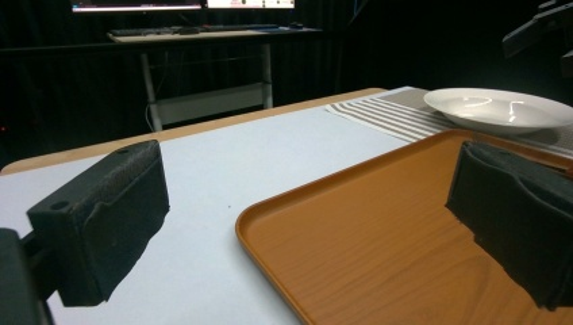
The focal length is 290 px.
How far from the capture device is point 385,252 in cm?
23.0

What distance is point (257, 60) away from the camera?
193.1 cm

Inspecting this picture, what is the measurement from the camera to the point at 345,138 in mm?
443

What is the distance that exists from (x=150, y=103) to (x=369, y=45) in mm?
1172

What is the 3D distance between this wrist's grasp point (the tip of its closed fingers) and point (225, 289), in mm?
135

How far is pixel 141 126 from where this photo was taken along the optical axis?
165.6 cm

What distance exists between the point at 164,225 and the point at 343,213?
0.164m

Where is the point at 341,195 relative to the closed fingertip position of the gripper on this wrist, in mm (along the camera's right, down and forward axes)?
(46, 32, 190)

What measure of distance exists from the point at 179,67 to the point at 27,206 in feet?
5.243

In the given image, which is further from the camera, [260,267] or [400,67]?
[400,67]

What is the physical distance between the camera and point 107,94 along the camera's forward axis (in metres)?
1.517

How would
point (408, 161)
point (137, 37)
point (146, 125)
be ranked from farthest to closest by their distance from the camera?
1. point (146, 125)
2. point (137, 37)
3. point (408, 161)

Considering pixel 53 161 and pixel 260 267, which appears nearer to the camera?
pixel 260 267

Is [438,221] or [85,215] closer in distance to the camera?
[85,215]

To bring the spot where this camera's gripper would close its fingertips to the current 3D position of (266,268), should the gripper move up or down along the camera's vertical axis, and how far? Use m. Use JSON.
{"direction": "down", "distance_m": 0.072}

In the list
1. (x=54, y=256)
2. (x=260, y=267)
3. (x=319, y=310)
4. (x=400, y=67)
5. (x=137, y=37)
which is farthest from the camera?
(x=137, y=37)

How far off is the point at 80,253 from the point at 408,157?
1.228 feet

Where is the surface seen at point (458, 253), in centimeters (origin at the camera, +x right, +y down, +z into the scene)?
(13.5, 7.1, 22.8)

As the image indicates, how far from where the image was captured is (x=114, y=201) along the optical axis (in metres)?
0.070

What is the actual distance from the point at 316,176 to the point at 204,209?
0.131 metres

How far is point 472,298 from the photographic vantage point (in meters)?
0.192

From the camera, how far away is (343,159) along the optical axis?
0.381 meters

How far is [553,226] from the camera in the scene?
0.062 meters

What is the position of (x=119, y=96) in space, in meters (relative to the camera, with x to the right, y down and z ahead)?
(-0.888, -0.350, 1.549)

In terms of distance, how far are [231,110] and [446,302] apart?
1.706m

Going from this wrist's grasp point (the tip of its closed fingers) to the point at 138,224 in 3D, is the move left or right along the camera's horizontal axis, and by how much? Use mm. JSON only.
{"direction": "left", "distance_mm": 50}

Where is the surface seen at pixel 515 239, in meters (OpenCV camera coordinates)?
(0.056, 0.019, 0.071)
